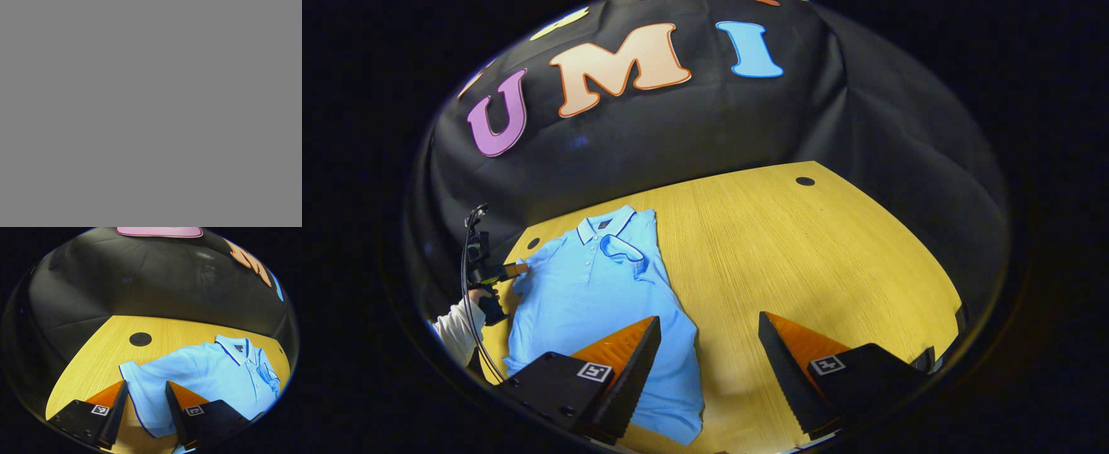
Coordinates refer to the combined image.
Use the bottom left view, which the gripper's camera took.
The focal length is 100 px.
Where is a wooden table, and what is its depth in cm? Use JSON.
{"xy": [98, 363], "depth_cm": 17.4}
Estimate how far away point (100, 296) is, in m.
0.28
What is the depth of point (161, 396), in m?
0.13
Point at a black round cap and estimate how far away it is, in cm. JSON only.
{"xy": [141, 339], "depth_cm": 23.5}
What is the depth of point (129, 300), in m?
0.29
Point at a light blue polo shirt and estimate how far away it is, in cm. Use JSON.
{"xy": [217, 375], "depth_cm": 15.0}
